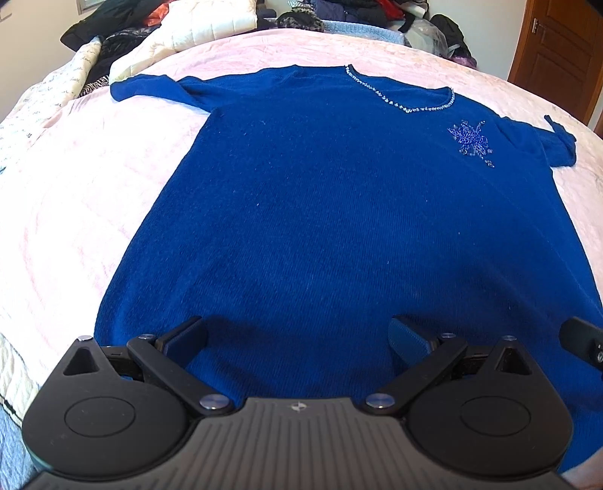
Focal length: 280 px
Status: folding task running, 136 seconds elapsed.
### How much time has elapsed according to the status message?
136 seconds

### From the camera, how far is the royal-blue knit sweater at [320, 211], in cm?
21.1

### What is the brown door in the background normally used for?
Entering or leaving a room

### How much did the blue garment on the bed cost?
The photo doesn't show what it cost, so I can't tell.

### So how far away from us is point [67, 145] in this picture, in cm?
29.8

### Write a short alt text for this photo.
A blue top with beaded trim lies spread on a pale pink bedcover in front of a black two-fingered gripper.

